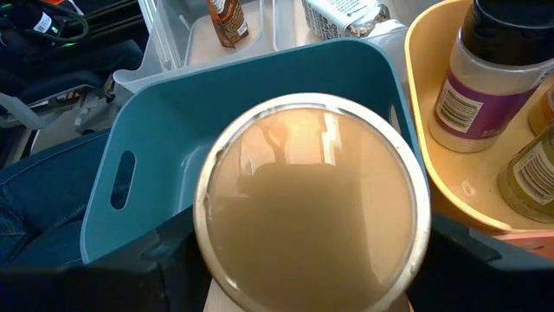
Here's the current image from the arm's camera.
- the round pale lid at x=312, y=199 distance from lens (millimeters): 77
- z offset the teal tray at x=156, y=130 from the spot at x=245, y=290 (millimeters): 170
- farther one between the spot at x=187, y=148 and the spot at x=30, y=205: spot at x=30, y=205
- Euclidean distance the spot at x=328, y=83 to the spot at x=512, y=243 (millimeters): 154
